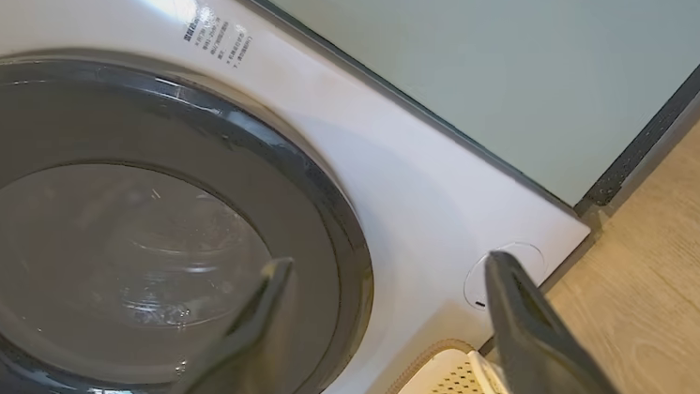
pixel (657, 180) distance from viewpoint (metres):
0.544
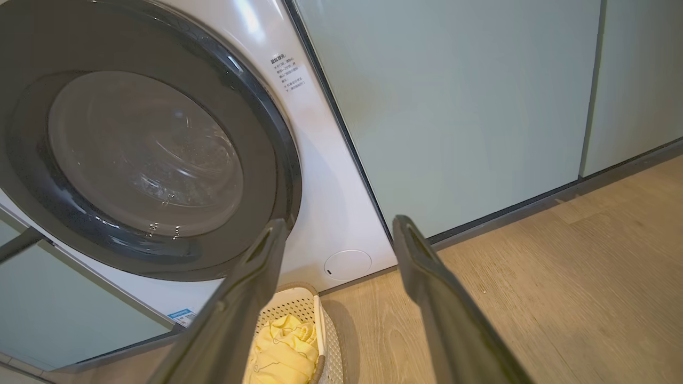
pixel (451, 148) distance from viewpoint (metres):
0.462
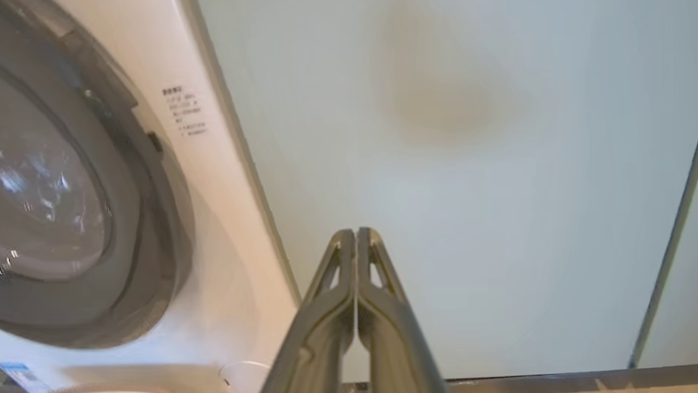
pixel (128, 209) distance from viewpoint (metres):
0.376
